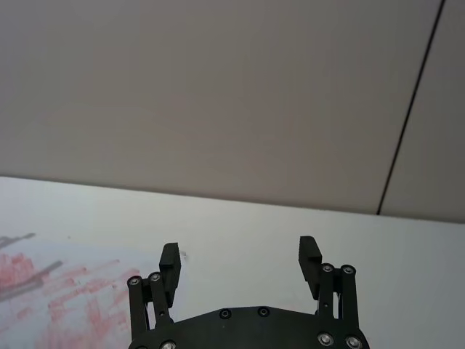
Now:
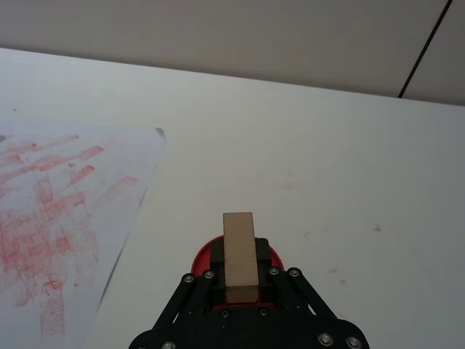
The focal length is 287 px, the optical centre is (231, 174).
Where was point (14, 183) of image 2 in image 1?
[70, 305]
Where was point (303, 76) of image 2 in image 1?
[297, 199]
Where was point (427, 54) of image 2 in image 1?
[390, 183]
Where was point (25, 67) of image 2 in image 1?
[76, 199]
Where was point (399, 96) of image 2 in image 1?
[377, 213]
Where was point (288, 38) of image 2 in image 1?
[282, 173]
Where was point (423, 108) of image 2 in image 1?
[397, 224]
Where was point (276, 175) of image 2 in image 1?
[280, 291]
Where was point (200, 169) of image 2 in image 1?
[217, 287]
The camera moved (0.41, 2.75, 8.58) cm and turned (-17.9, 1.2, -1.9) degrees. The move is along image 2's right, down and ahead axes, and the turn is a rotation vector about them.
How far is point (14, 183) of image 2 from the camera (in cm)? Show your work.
Match in image 1: (70, 305)
Lens distortion: small
Without the rotation = (70, 305) rotated by (17.9, -1.2, 1.9) degrees = (73, 203)
Shift in x = 73 - 14 = 59 px
Pixels from centre = 73 - 231 = -158 px
Depth = (focal length * move right - pixels from centre * move ahead) / shift = (287 * 0.41 - (-158) * 8.58) / 59 = (117.67 - (-1355.64)) / 59 = 1473.31 / 59 = 25.0 cm
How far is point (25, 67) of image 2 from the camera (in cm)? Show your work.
Match in image 1: (76, 199)
Lens distortion: small
Without the rotation = (76, 199) rotated by (17.9, -1.2, 1.9) degrees = (65, 102)
Shift in x = 65 - 25 = 40 px
Pixels from centre = 65 - 231 = -166 px
Depth = (focal length * move right - pixels from centre * move ahead) / shift = (287 * 0.41 - (-166) * 8.58) / 40 = (117.67 - (-1424.28)) / 40 = 1541.95 / 40 = 38.5 cm
